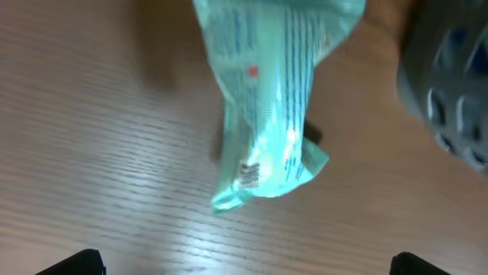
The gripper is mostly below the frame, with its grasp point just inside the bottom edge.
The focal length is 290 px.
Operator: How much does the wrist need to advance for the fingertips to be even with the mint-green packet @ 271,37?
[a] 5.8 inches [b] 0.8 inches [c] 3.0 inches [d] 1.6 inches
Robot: [c] 3.0 inches
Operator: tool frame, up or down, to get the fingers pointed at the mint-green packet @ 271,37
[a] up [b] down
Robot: [a] up
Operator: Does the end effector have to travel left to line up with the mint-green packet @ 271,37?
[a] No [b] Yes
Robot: [a] No
